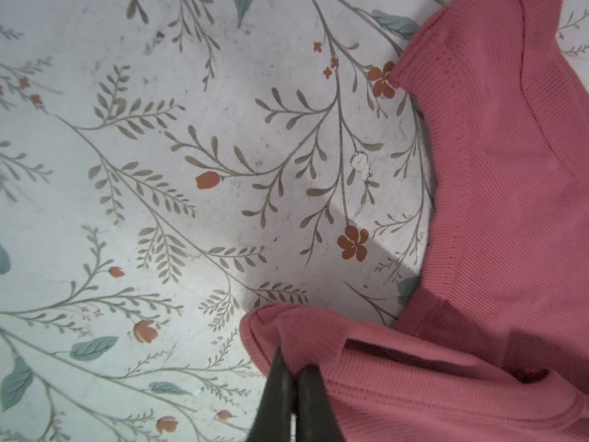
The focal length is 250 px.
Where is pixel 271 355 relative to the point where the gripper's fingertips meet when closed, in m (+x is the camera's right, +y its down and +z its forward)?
(-0.010, 0.003, 0.011)

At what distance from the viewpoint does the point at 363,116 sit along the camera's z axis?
0.119 metres

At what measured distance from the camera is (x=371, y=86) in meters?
0.116

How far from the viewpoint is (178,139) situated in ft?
0.364

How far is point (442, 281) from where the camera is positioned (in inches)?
5.60

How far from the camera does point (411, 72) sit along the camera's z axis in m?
0.107

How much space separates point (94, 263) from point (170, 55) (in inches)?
3.76

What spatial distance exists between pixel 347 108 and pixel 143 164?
0.097 metres

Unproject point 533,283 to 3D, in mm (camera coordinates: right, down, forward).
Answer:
(146, 36, 149)

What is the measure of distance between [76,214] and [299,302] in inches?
4.45

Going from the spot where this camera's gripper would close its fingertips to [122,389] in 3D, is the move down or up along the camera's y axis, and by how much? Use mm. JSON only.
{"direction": "down", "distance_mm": 34}

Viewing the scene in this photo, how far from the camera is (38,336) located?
12.2 centimetres

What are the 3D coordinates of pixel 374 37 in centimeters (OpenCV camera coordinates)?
(3.6, -7.9, 11.2)

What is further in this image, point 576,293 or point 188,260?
point 576,293

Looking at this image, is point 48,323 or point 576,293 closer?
point 48,323

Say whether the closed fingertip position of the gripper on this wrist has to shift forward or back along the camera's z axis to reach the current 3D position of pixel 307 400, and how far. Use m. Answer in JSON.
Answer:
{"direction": "back", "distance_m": 0.030}

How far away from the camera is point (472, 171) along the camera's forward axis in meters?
0.126

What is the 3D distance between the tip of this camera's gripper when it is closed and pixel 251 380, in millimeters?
65

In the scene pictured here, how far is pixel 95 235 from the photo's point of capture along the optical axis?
11.5 cm

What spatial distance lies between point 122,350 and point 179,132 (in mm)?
108

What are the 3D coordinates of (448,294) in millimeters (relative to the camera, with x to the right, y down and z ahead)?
(91, 40, 144)

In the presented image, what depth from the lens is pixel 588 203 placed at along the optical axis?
14.2cm

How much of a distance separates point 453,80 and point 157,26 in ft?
0.412

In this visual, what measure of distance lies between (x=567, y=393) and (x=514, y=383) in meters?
0.031

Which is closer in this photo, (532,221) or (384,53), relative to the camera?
(384,53)
